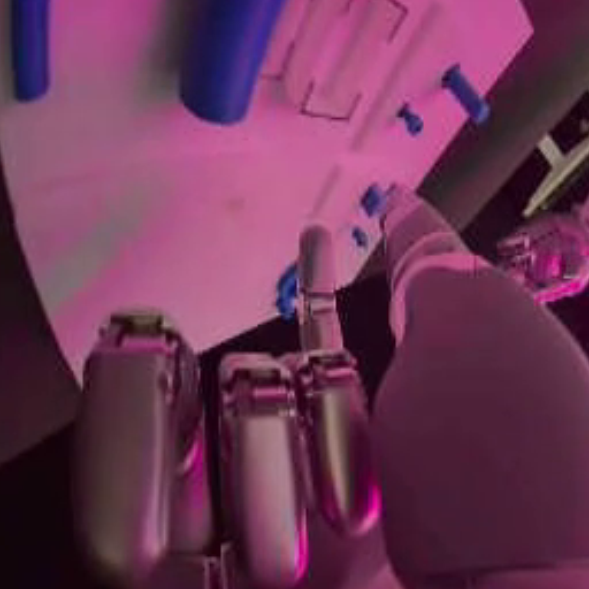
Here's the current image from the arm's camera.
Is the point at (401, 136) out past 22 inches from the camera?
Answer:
no
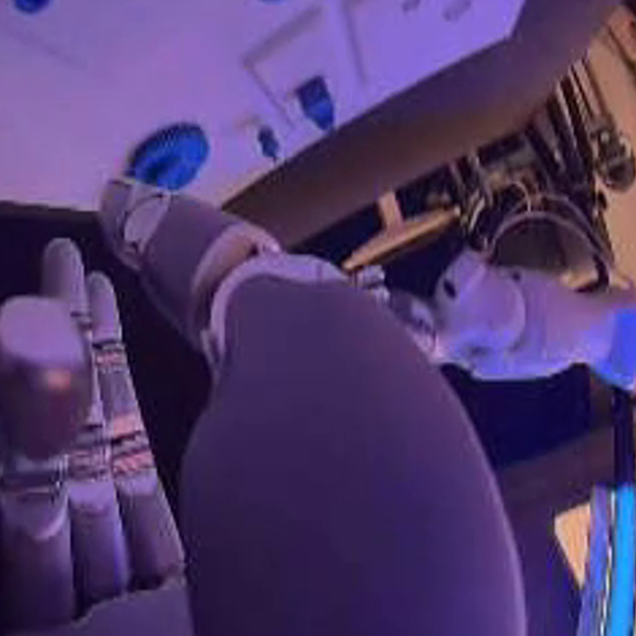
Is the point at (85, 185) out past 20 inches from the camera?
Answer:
no
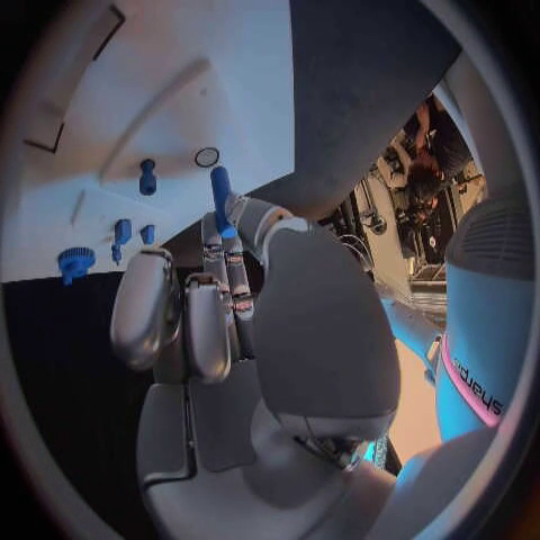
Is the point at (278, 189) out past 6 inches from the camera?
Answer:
yes
